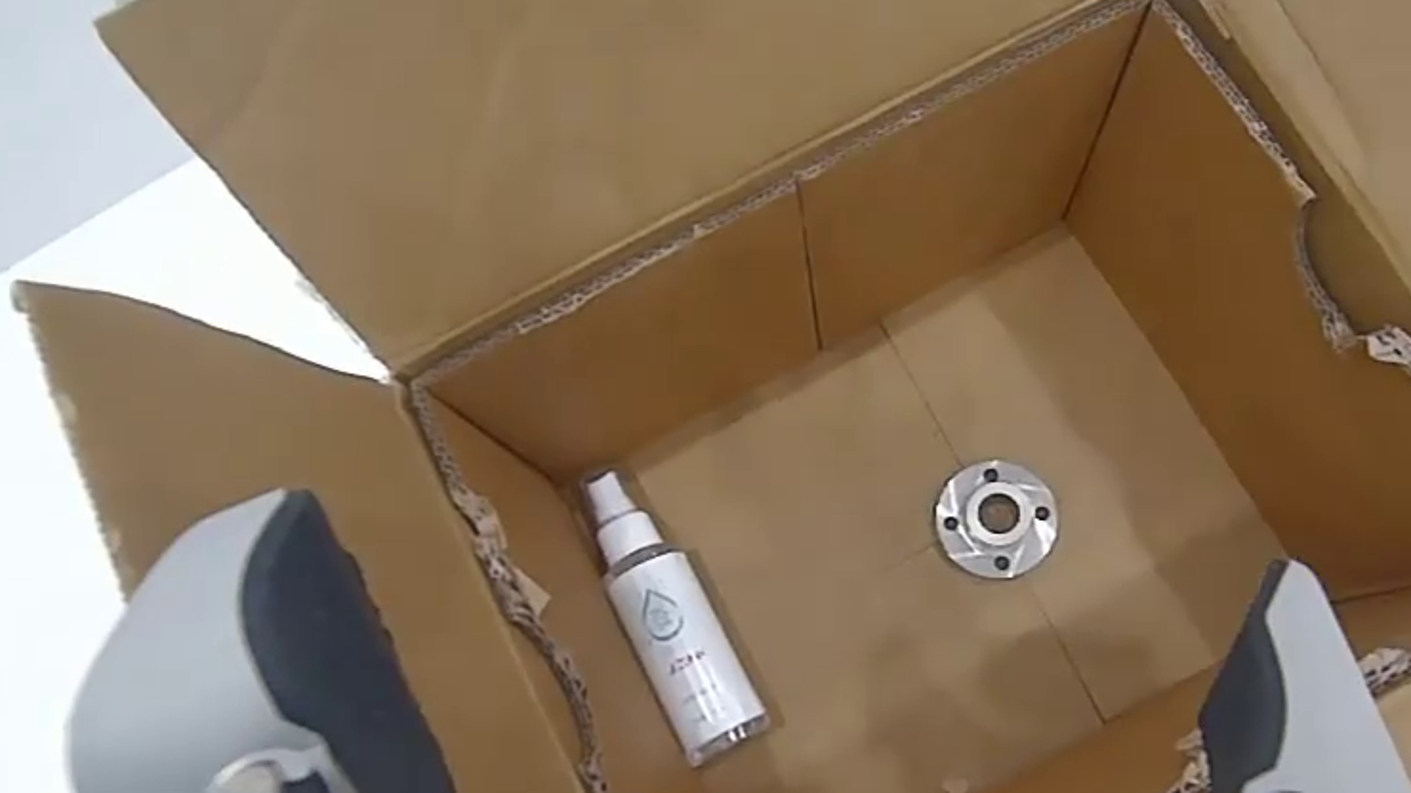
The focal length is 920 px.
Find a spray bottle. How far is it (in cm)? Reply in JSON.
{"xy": [683, 656], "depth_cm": 39.2}
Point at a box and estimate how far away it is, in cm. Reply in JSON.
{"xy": [683, 10], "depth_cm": 25.8}
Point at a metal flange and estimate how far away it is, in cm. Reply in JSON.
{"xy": [996, 519], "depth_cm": 42.7}
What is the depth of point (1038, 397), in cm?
44.5
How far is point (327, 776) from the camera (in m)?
0.08
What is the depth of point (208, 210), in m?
0.49
